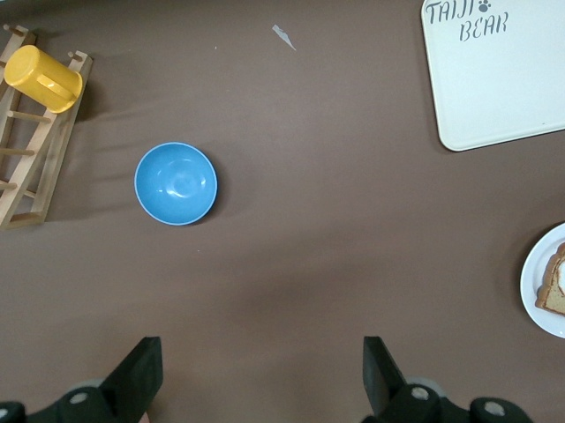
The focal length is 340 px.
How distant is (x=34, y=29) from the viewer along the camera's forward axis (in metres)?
0.566

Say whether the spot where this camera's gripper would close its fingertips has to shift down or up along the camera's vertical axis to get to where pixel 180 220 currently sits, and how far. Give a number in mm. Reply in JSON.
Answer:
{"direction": "up", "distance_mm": 53}

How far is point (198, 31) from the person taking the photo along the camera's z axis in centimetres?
56.5

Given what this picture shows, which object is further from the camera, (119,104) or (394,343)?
(394,343)

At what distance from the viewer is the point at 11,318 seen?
632mm

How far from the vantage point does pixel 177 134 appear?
0.587 meters

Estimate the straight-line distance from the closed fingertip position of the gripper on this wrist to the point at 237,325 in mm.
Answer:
493

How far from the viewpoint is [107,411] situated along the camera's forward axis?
0.317ft

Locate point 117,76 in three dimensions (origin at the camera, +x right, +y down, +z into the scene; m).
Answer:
(-0.284, -0.237, 0.575)

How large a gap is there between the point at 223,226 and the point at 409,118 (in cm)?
37.1

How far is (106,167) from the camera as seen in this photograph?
0.595 m

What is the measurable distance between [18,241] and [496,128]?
0.868 metres

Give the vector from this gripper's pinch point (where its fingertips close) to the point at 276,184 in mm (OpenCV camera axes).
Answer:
(-5, -116, 433)

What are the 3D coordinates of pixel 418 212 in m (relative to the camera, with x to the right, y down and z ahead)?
(0.235, -0.005, 0.602)

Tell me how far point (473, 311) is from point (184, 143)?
0.602m

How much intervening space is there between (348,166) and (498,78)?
0.957 feet

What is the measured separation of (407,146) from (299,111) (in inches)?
7.67

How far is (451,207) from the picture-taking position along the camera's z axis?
600 millimetres

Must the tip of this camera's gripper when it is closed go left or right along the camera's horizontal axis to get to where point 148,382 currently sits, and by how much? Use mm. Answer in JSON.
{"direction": "left", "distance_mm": 44}

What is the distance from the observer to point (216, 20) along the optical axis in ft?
1.848

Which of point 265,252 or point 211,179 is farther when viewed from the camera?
point 265,252

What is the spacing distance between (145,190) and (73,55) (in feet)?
0.798

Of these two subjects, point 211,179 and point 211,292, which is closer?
point 211,179

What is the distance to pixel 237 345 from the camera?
0.635 meters

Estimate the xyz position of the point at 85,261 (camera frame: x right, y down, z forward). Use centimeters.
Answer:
(-36.4, 8.3, 61.7)
